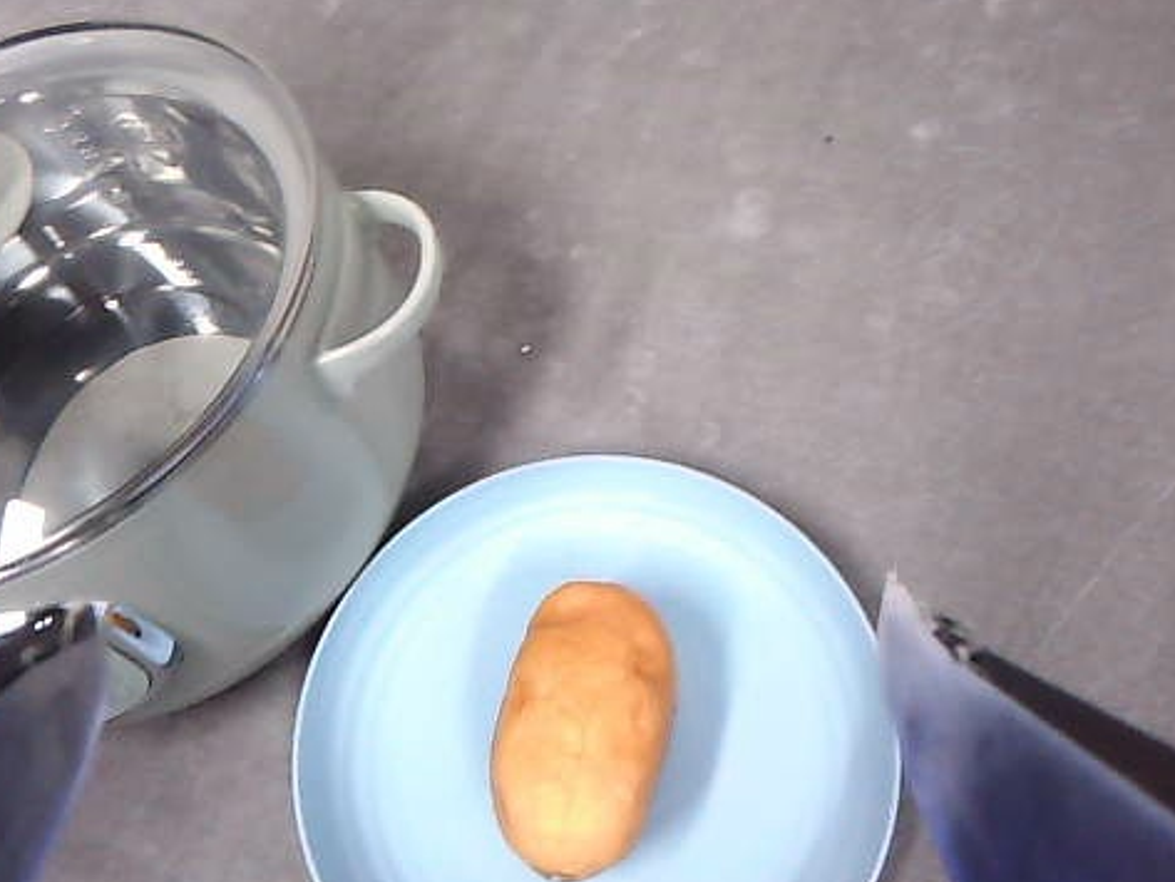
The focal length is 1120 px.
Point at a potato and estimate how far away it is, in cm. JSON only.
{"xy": [589, 701], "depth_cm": 33.9}
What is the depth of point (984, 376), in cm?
42.9
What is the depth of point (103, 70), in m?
0.437
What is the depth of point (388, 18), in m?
0.619
